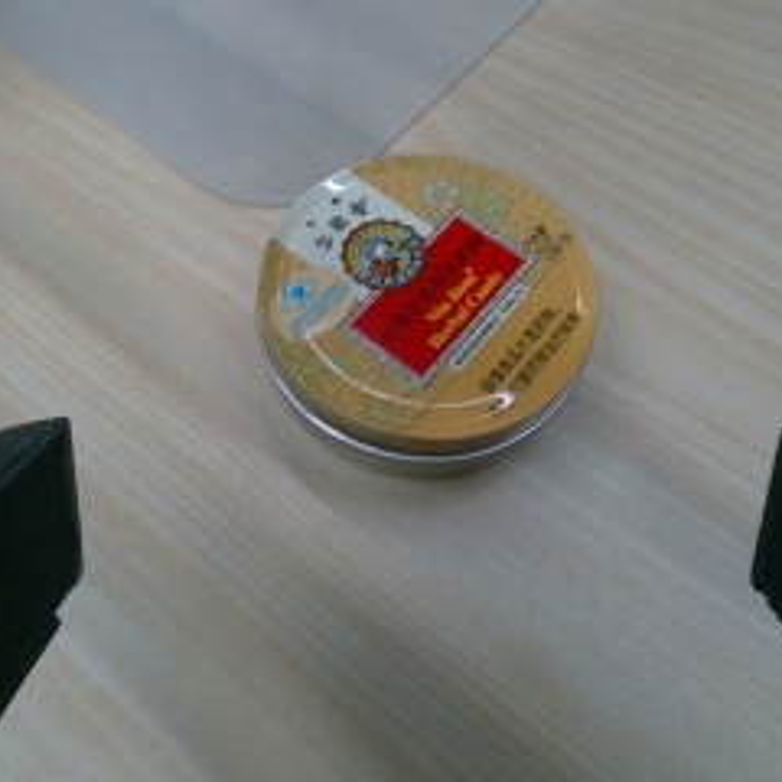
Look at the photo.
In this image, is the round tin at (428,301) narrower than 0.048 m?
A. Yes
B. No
B

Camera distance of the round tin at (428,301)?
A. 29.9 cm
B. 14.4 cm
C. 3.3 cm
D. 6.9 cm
B

